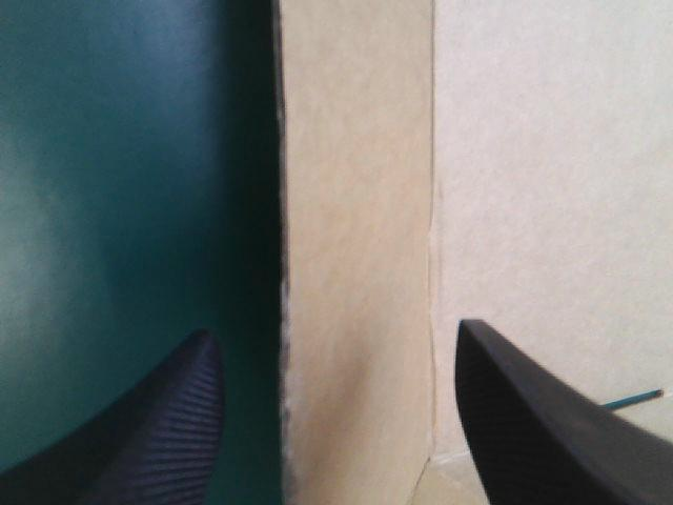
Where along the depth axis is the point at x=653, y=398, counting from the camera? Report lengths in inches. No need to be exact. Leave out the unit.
10
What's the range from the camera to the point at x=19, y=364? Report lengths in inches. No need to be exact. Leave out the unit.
7
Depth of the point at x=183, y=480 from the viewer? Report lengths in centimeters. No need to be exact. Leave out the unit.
9
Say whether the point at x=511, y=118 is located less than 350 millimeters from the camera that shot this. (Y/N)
Y.
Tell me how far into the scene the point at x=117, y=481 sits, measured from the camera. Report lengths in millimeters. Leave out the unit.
65
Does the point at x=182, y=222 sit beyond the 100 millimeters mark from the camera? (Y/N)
Y.
